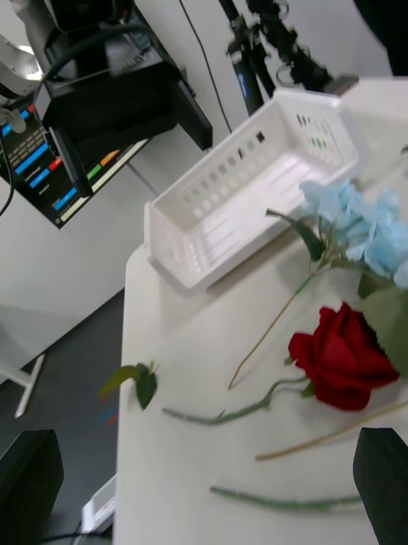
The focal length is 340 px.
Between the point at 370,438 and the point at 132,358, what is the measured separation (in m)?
0.544

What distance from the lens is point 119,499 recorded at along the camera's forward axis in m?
0.407

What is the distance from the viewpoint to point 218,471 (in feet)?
1.135

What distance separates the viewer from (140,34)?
26.2cm

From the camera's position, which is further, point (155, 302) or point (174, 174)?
point (174, 174)

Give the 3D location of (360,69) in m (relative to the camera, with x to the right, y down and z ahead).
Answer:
(1.010, -1.279, 2.070)

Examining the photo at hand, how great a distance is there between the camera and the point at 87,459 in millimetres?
1672

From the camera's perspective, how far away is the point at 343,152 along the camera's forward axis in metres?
0.503

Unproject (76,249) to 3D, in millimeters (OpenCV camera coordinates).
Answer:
(-905, -175, 2462)

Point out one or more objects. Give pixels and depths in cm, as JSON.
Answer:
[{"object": "pale wall", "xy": [212, 51], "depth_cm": 190.4}]

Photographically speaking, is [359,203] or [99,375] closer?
[359,203]

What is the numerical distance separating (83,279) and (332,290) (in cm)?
246.0

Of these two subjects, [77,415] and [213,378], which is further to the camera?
[77,415]

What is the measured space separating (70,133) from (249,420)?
326 millimetres

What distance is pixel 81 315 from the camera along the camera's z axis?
2.803m

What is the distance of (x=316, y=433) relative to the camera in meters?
0.306

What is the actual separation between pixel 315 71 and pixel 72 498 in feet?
6.423

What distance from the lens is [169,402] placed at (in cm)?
46.0
